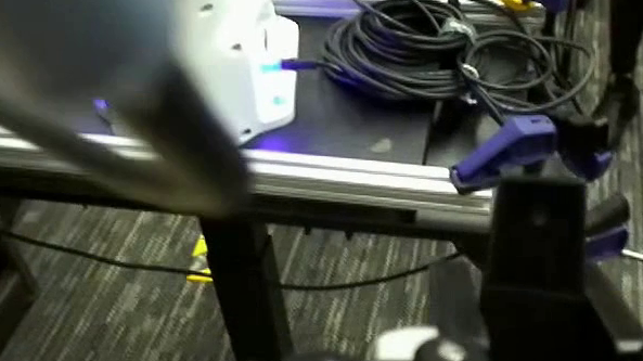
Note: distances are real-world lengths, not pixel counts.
The spot at pixel (139, 319) and the spot at pixel (170, 356) are 0.14 metres apart.
In camera coordinates, the spot at pixel (187, 358) has a depth of 1.71 metres.
Looking at the spot at pixel (473, 106) and the spot at pixel (170, 356), what sits nearer the lens is the spot at pixel (473, 106).
As for the spot at pixel (603, 48) and the spot at pixel (92, 257), the farther away is the spot at pixel (603, 48).
From where the picture was taken, the spot at pixel (139, 319) is about 1.82 metres away.
The spot at pixel (635, 356) appears at a camera distance of 0.13 metres.
The vector from the spot at pixel (635, 356) to the spot at pixel (473, 106) has a length of 0.61 metres.
